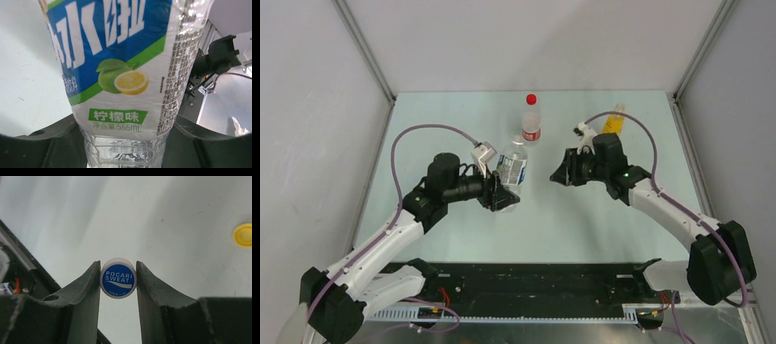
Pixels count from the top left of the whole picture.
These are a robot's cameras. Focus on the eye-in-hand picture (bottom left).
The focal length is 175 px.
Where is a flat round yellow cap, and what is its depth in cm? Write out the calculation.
Position in the image: (246, 235)
Endpoints: (246, 223), (246, 247)
Span in the image = 247 - 223 = 24 px
True span: about 3.0 cm
Distance from the camera = focal length * true span / span in the image = 175 * 3.0 / 24 = 21.9 cm
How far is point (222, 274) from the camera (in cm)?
23.9
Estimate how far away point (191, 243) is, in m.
0.261
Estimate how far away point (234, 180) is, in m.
0.234
